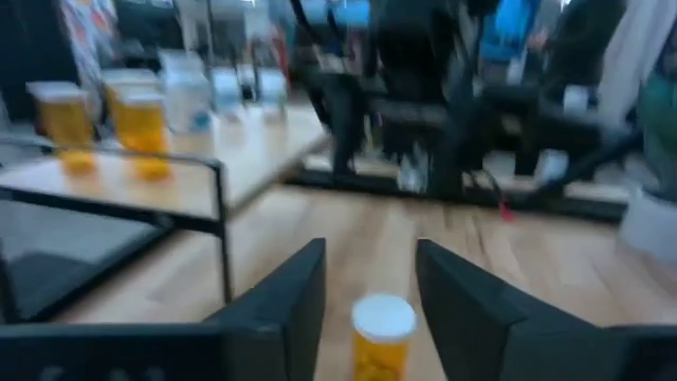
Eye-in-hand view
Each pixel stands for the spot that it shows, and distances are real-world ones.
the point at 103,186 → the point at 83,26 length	4.264 meters.
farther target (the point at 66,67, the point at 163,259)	The point at 66,67.
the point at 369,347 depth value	0.235 meters.
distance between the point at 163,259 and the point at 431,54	0.370 meters.
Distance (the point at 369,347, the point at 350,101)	0.196 meters.
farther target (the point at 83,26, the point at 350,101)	The point at 83,26.
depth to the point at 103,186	0.239 meters.
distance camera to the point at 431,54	0.266 meters.
